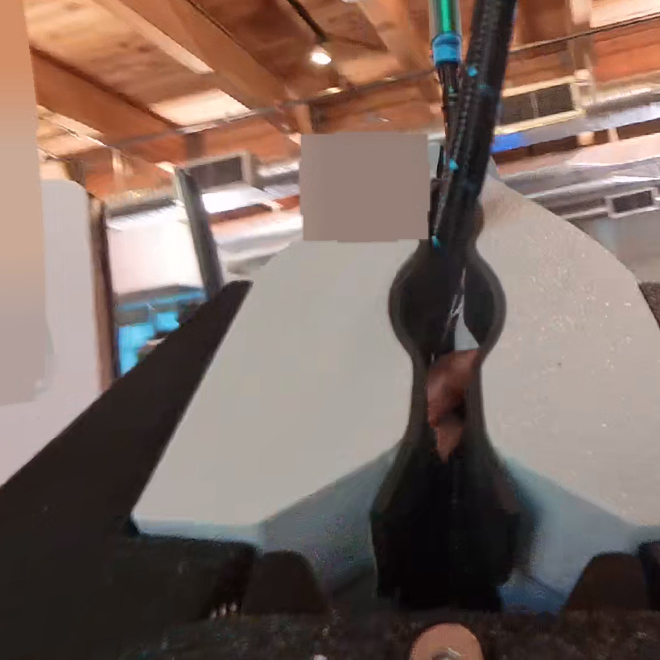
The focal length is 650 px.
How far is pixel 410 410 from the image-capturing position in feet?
0.255

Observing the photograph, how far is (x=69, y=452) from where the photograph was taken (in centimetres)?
8.0

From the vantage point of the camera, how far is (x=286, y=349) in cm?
8.8

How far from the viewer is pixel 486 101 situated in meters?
0.100

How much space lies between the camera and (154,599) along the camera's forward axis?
67mm

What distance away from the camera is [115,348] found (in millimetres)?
689

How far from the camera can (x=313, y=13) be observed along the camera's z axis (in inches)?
169.32

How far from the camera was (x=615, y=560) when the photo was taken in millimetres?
61

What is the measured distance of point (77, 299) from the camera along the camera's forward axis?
68.9 cm
